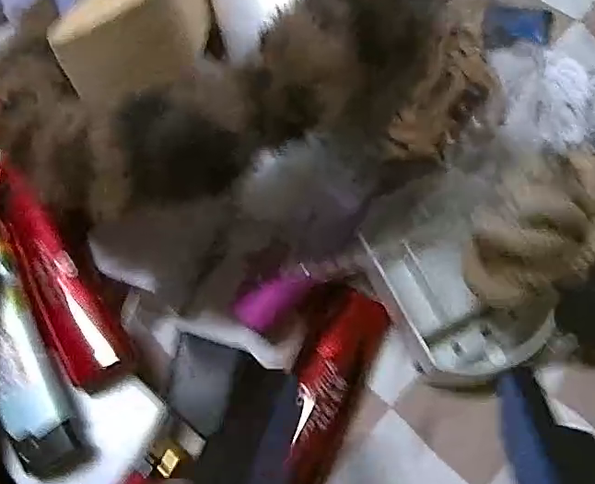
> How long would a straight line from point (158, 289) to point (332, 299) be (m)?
0.054 m
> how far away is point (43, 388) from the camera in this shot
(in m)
0.152 m
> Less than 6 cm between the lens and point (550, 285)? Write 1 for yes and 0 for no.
0
